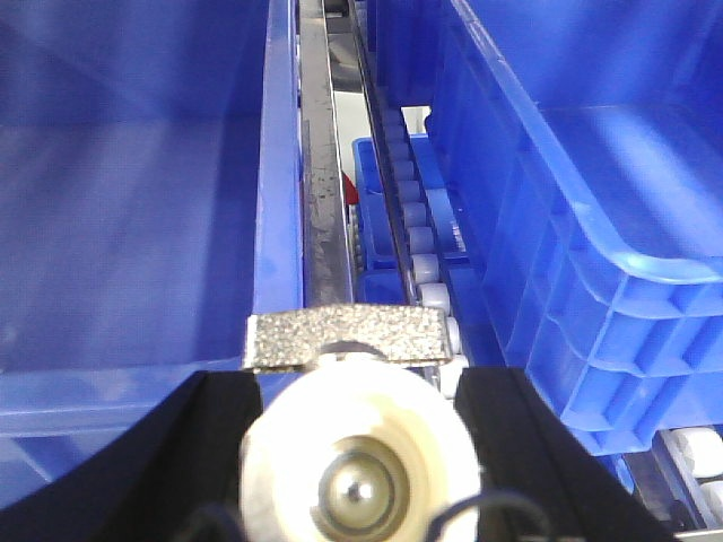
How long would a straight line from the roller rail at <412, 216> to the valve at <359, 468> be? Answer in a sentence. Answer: That's roughly 45.8 cm.
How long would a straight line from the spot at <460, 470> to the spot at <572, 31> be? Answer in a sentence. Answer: That's roughly 62.0 cm.
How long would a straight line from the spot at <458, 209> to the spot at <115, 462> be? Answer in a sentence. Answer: That's roughly 46.0 cm.
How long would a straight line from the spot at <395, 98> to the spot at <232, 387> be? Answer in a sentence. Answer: That's roughly 58.6 cm.
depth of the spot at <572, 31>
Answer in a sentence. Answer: Its depth is about 60.1 cm.
